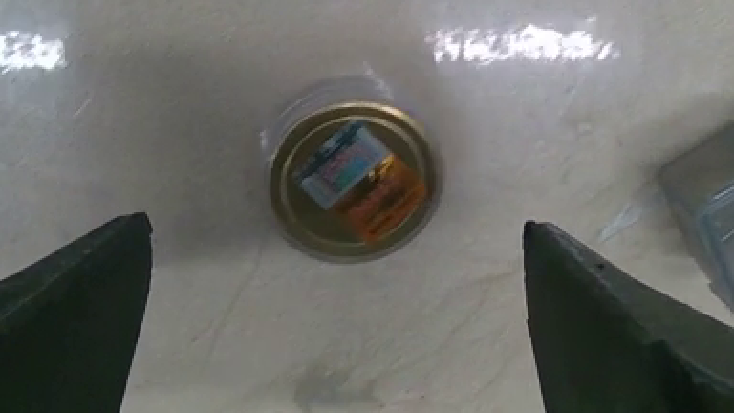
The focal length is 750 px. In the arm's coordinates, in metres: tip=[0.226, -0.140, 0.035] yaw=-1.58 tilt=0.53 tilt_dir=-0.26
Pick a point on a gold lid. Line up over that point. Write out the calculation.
Gold lid: at (322, 232)
Where the gripper would land: (328, 211)
Offset right in the image ≈ -0.002 m
Offset up in the image ≈ -0.005 m
Image right, in the arm's axes = (cos(yaw), sin(yaw)) = (cos(-1.58), sin(-1.58)) = (-0.009, -1.000)
Image up, in the arm's axes = (-sin(yaw), cos(yaw)) = (1.000, -0.009)
Move = offset right × image right + offset up × image up = -0.002 × (-0.009, -1.000) + (-0.005) × (1.000, -0.009) = (-0.005, 0.002) m
New position = tip + move = (0.226, -0.140) + (-0.005, 0.002) = (0.221, -0.138) m
Distance to move = √((-0.005)² + 0.002²) = 0.005 m
Lined up before moving (within 0.02 m)? 0.005 < 0.02, so yes
